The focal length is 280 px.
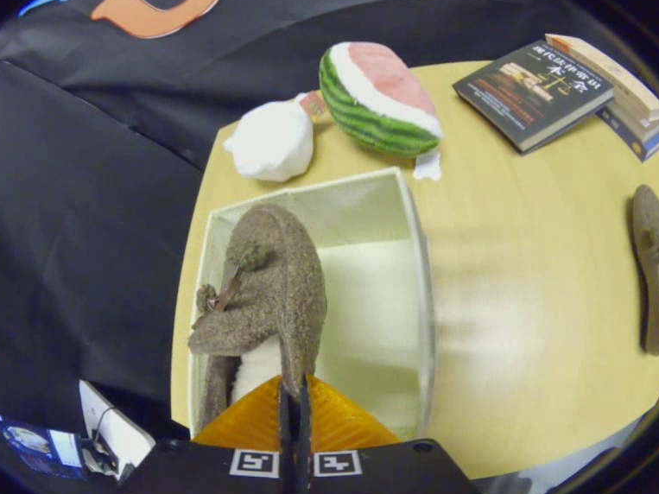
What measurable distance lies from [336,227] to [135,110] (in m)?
0.775

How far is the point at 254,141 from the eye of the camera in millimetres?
384

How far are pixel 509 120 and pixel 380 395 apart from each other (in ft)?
1.469

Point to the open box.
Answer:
(422, 284)

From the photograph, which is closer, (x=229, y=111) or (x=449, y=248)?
(x=449, y=248)

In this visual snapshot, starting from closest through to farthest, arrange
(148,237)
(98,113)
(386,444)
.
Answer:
(386,444), (98,113), (148,237)

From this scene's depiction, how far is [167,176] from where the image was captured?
0.790 meters

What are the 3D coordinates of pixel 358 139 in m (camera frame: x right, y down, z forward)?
(0.043, -0.174, 0.367)

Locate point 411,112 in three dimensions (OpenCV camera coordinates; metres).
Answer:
(0.105, -0.190, 0.297)

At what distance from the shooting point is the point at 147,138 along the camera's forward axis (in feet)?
2.253

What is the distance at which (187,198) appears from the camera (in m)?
0.875

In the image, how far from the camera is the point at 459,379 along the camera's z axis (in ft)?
0.854

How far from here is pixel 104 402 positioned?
494 millimetres

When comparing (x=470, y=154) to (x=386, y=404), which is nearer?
(x=386, y=404)

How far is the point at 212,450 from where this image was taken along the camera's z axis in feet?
0.188

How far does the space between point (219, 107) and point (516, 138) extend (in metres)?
0.728

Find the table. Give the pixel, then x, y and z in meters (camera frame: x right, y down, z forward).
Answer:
(522,327), at (0.225, 0.102, 0.249)

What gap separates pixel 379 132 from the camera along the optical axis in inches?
12.57

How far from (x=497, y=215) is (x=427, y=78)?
14.48 inches
